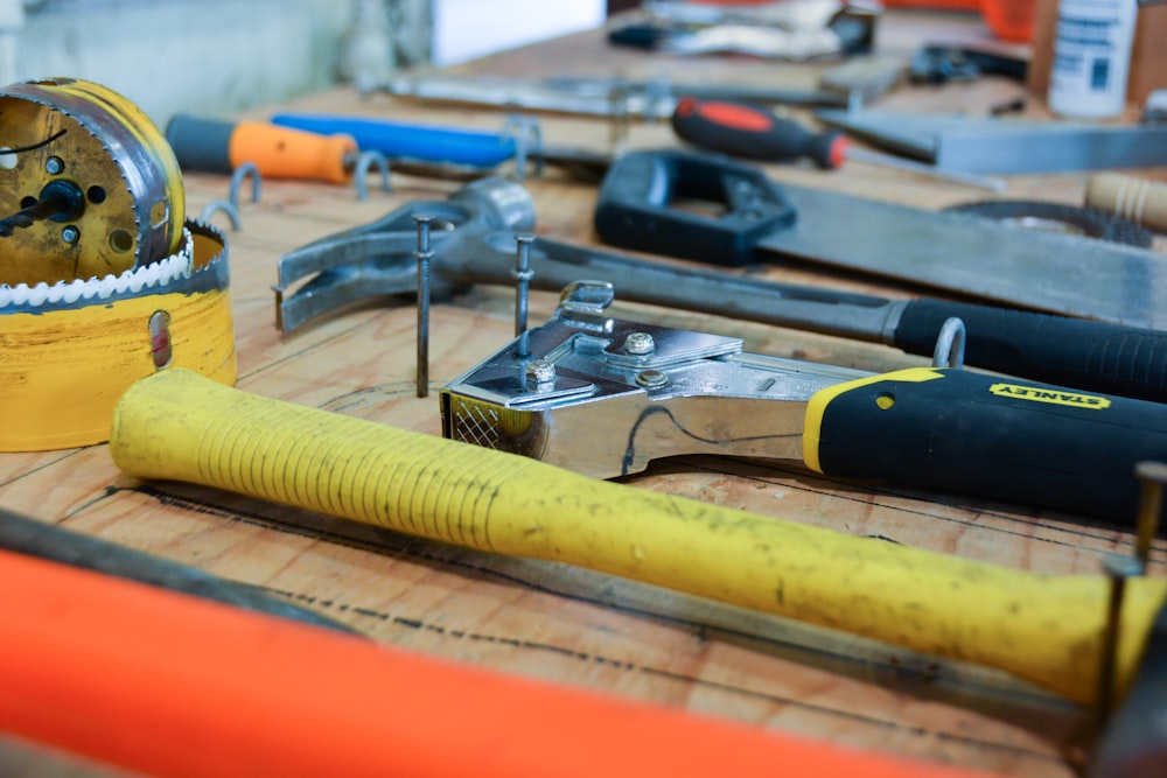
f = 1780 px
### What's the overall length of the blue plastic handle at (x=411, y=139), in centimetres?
approx. 12.9 cm

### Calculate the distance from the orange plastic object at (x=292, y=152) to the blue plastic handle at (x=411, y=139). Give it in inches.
approx. 2.5 in

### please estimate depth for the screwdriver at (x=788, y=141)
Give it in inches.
approx. 38.4 in

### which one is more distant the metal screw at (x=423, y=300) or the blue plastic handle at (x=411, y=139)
the blue plastic handle

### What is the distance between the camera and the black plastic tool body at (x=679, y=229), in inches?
approx. 32.0 in

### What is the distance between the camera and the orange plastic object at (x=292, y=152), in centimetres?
approx. 91.9 cm

